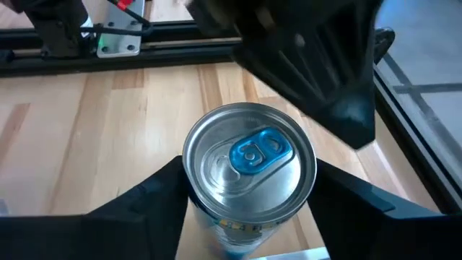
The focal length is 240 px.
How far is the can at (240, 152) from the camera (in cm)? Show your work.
Real size ≈ 5.3 cm
Edges: (219, 107), (276, 229)
Size in the image = √((276 - 219)² + (229 - 107)²) = 135 px
Depth = focal length · real size / size in the image = 240 · 5.3 / 135 = 9.4 cm
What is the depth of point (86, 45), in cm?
29.1
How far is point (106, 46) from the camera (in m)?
0.295
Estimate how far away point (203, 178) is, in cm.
8.9
